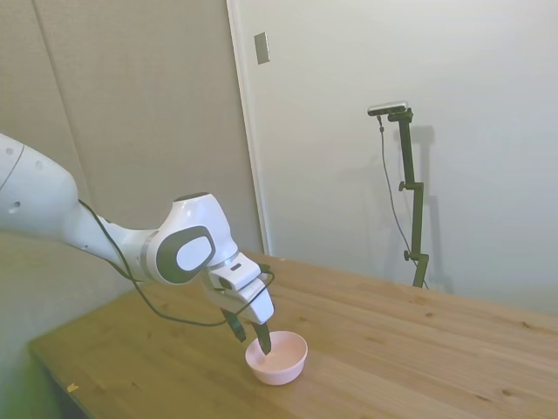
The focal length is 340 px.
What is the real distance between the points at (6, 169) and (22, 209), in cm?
4.7
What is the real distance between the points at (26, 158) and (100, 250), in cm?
21.5
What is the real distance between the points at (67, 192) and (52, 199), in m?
0.023
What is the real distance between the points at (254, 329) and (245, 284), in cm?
12.2
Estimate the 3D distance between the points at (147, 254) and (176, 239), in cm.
5.4
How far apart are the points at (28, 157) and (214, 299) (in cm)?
45.0
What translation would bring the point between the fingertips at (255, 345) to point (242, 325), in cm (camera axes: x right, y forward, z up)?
-3.1, 2.6, 3.4
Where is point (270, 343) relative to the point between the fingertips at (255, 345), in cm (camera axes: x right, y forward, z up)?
3.3, -3.8, 1.9
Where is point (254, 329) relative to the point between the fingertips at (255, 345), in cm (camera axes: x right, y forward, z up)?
0.1, -5.9, 5.4
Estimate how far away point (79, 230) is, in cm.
53.6
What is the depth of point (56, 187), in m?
0.419
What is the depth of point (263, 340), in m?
0.675
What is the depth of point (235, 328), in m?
0.744
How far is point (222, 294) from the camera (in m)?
0.691
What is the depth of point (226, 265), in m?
0.632
